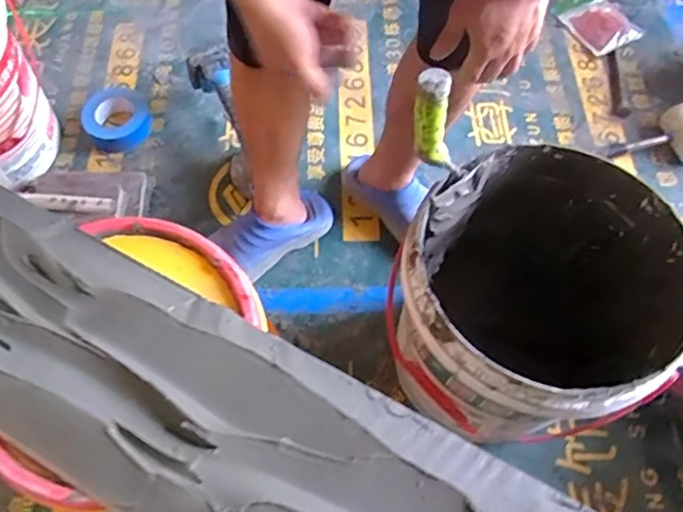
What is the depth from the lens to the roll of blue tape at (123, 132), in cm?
118.3
